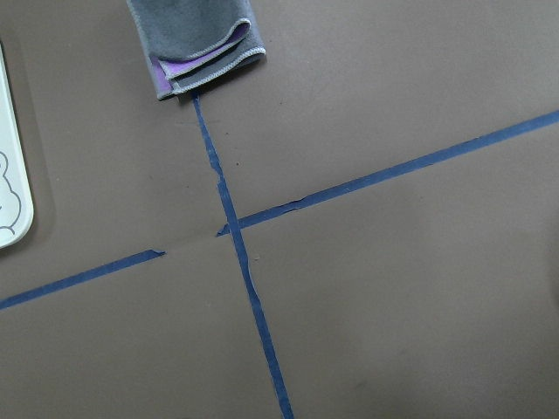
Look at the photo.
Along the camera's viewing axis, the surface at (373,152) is 37.8 centimeters out.
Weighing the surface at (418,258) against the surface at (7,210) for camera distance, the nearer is the surface at (418,258).
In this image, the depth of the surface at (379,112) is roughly 38.2 centimeters.
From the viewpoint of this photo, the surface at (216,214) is 39.3 centimeters away.
